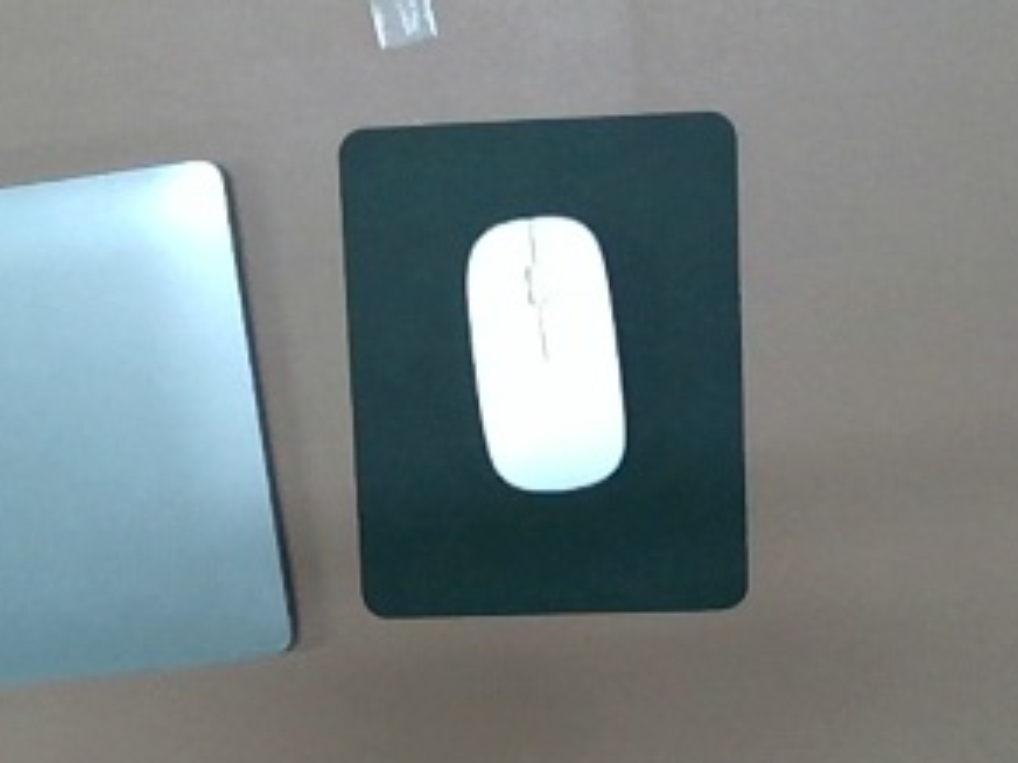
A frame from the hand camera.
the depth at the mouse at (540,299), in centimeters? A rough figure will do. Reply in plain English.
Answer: The mouse at (540,299) has a depth from the camera of 56 cm.
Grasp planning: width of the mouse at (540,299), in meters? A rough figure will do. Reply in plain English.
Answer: Edge to edge, the mouse at (540,299) spans 0.06 m.
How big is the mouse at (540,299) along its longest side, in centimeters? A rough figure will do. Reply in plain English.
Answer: Taking its longest dimension, the mouse at (540,299) measures about 11 cm.
